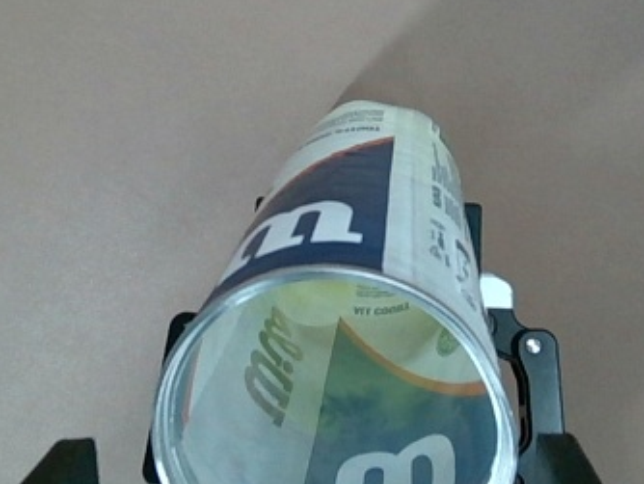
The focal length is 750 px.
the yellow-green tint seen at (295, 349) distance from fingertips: 2.5 centimeters
